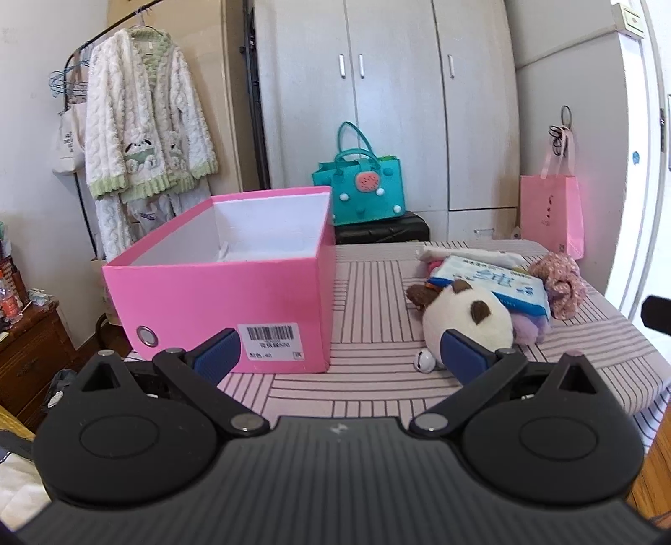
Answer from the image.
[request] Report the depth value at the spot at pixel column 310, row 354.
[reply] 242mm
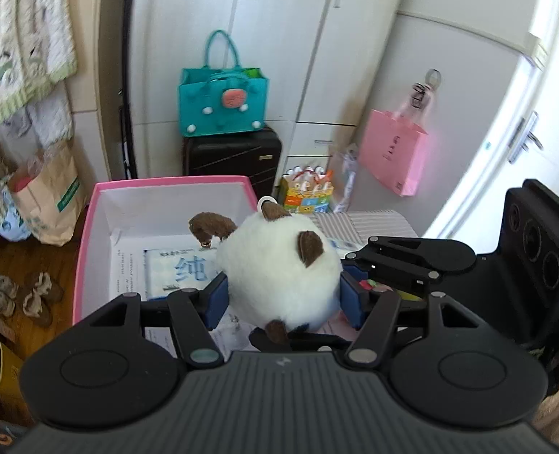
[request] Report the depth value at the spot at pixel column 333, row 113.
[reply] 1133mm
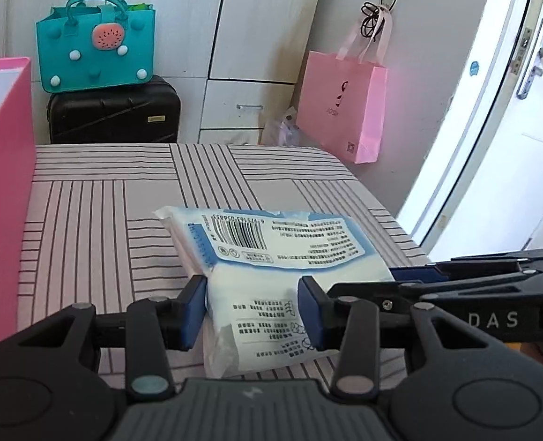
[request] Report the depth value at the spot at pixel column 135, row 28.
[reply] 678mm
